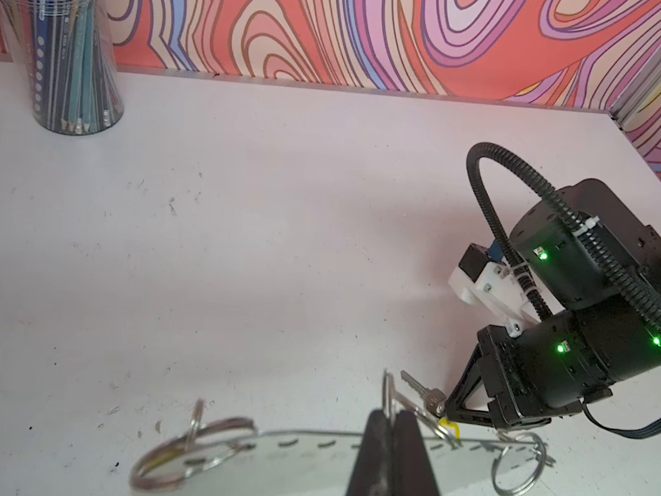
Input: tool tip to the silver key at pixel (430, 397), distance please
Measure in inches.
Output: 13.0 in
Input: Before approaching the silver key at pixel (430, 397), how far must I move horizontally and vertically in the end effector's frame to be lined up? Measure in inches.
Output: right 1.7 in / down 9.7 in
